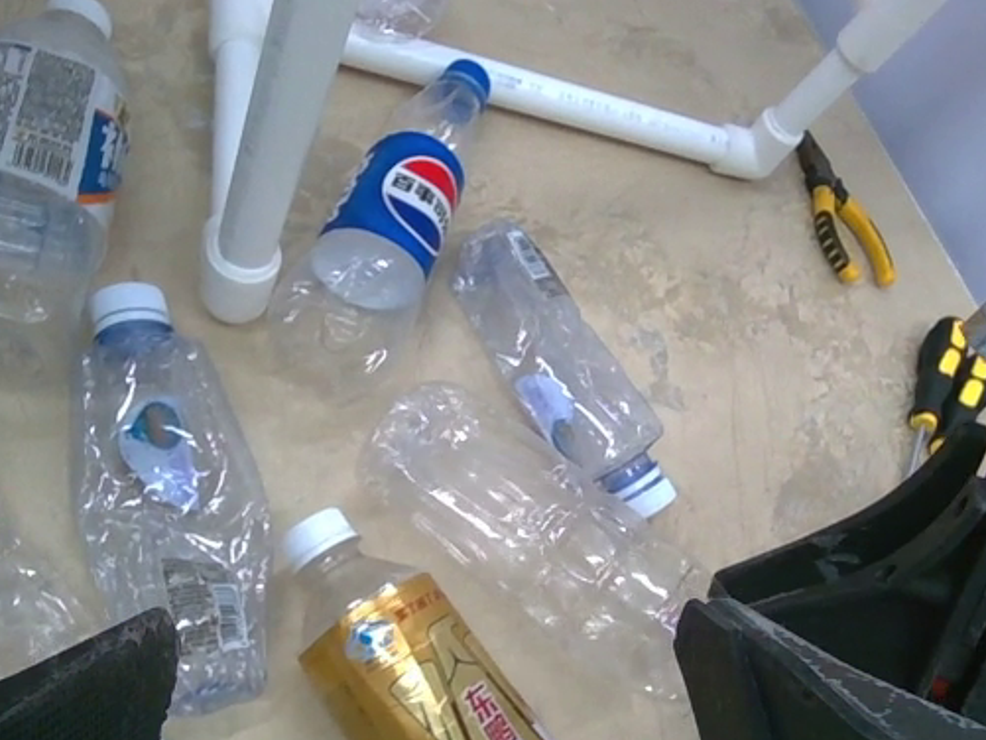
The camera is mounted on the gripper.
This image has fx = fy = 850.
If a spotlight crossed the photo starting at the left edge, would it light the white cap at (321,530) after or before lighting the centre?
Before
Zoomed in at the bottom of this image and scrolling up, which of the bottle at (4,254) or the white cap at (321,530) comes into view first?
The white cap
If this photo were rotated 90 degrees counterclockwise, would the bottle at (4,254) end up nearer the bottom or top?
Bottom
Which way, left or right in the camera's view, would the bottle at (4,254) move if kicked on the side turned toward the white cap at (321,530)?
Left
Suppose the picture is drawn on a screen starting at its bottom row. Which shows up first, the bottle at (4,254) or the white cap at (321,530)?
The white cap
